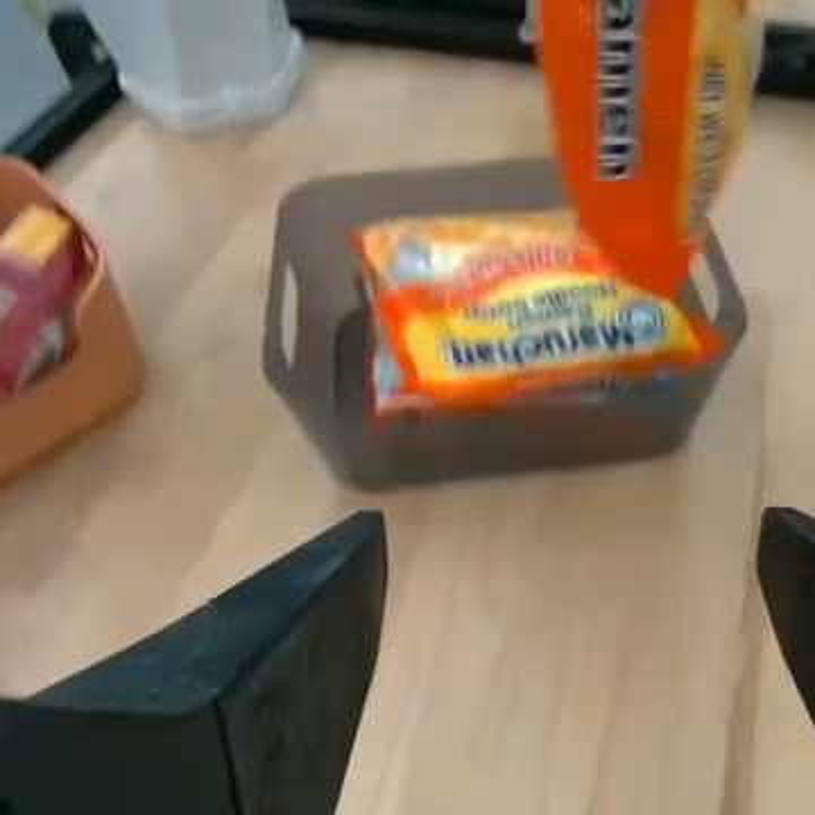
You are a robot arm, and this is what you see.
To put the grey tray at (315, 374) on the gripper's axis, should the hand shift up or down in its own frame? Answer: down
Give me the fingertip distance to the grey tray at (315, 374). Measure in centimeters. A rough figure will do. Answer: 25 cm
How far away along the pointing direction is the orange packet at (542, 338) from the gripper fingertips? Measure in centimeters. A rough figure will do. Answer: 19 cm
